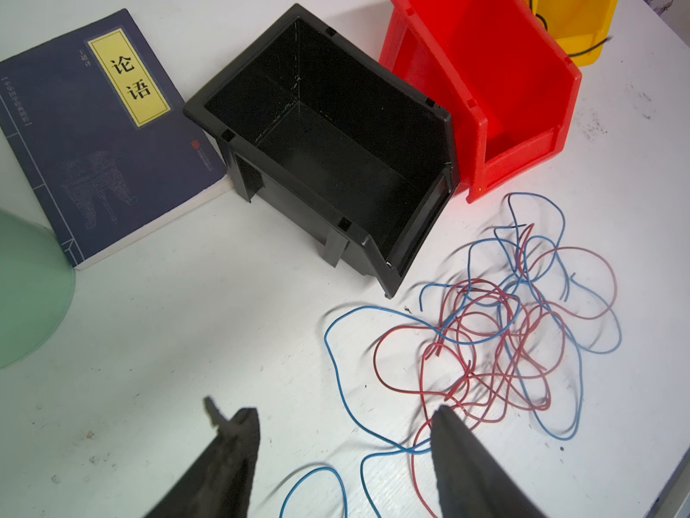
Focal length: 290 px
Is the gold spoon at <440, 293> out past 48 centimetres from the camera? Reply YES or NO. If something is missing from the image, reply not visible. not visible
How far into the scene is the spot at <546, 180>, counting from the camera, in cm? Around 30.8 centimetres.
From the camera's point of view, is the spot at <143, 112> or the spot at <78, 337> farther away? The spot at <143, 112>.
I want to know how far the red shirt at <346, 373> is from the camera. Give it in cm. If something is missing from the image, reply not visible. not visible
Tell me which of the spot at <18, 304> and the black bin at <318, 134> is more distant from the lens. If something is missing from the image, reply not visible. The farther one is the black bin at <318, 134>.
